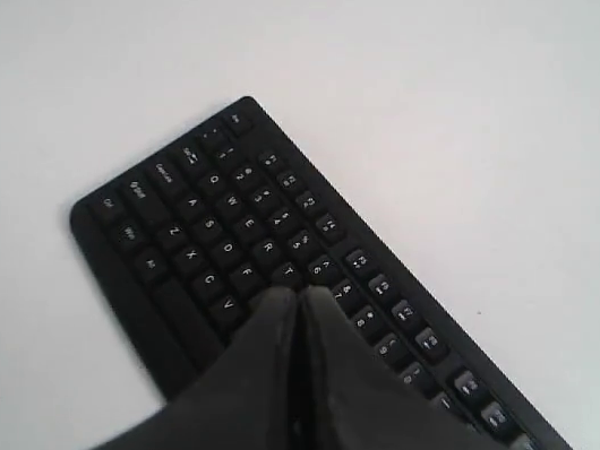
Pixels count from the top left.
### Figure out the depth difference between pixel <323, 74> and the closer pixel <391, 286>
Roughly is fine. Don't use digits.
Eighty-five millimetres.

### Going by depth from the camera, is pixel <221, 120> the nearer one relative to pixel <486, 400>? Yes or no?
No.

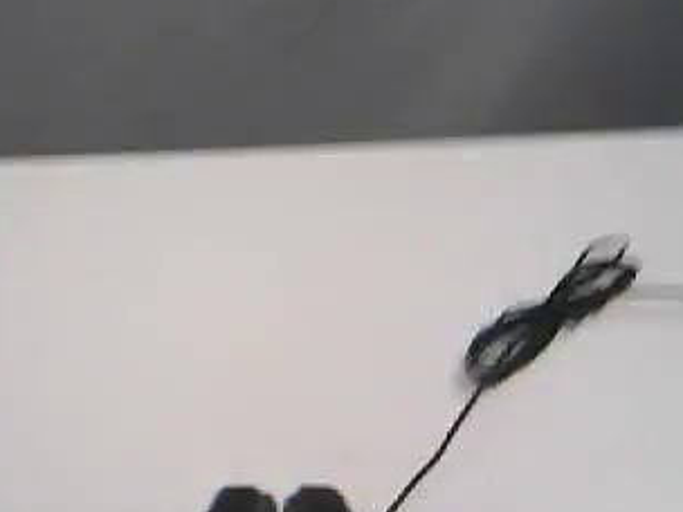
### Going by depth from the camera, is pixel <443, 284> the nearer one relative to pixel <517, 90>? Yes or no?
Yes.

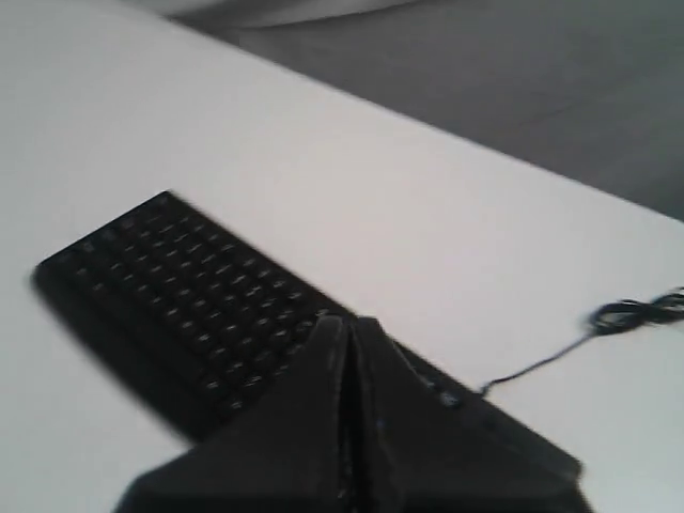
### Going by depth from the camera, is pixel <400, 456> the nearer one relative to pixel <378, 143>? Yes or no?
Yes.

